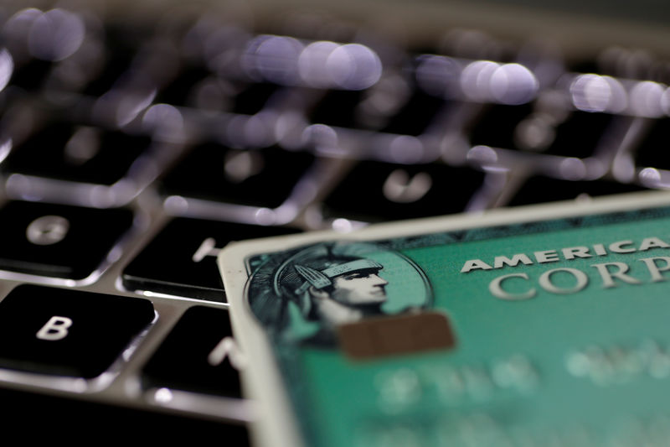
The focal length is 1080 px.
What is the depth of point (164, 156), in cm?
12.2
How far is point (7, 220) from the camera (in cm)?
11.0
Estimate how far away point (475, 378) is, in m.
0.09
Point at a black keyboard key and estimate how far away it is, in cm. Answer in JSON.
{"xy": [189, 258], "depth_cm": 10.2}
